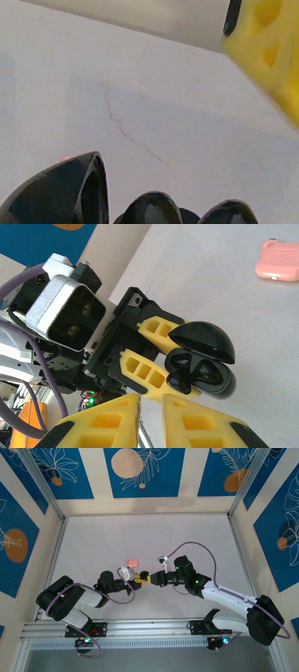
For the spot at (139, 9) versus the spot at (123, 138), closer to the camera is the spot at (123, 138).
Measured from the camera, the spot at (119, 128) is 16.2 inches away.
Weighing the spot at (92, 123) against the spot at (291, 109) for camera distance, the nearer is the spot at (291, 109).
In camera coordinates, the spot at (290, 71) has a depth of 3.3 inches.
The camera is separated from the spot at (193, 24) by 28.1 inches.
